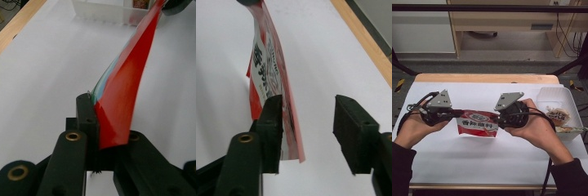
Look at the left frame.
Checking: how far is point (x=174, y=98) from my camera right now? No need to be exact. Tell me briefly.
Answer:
Along the camera's viewing axis, point (x=174, y=98) is 32 centimeters out.
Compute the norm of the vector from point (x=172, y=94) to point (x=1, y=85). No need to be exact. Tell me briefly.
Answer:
The distance of point (x=172, y=94) from point (x=1, y=85) is about 34 centimeters.
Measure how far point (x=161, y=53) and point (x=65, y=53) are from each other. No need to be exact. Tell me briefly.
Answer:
Point (x=65, y=53) lies at a distance from point (x=161, y=53) of about 20 centimeters.
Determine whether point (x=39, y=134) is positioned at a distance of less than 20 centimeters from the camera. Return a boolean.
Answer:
false
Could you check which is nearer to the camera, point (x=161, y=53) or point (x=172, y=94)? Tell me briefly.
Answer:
Weighing point (x=161, y=53) against point (x=172, y=94) for camera distance, the nearer is point (x=172, y=94).
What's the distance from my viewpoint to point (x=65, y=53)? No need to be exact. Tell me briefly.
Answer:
In this image, the depth of point (x=65, y=53) is roughly 39 centimeters.
